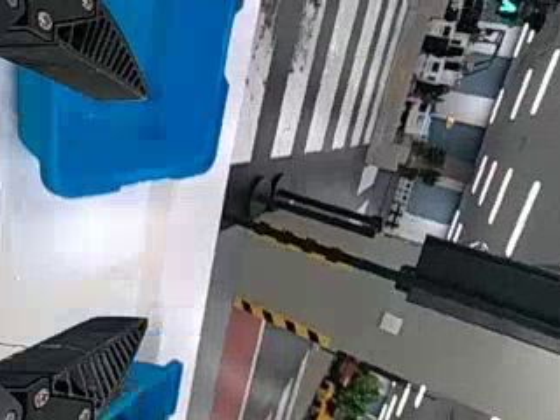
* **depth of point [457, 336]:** 7.8 feet
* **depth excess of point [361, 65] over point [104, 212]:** 12.6 feet
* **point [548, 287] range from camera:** 5.1 feet
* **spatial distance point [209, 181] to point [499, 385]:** 8.2 feet
